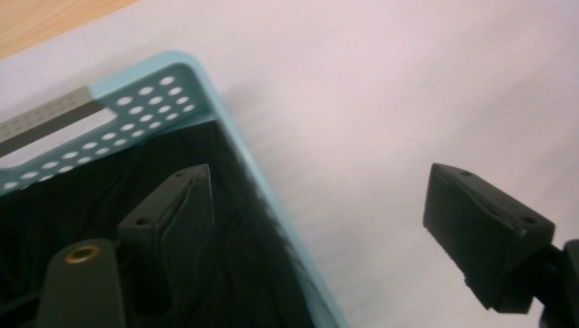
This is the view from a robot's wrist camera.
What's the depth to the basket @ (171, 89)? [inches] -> 8.0
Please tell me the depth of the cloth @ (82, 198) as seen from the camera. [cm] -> 22.4
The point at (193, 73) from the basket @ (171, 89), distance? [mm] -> 27
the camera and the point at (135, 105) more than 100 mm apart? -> yes
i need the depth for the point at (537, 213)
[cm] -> 6.7
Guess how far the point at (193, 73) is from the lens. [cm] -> 18.7
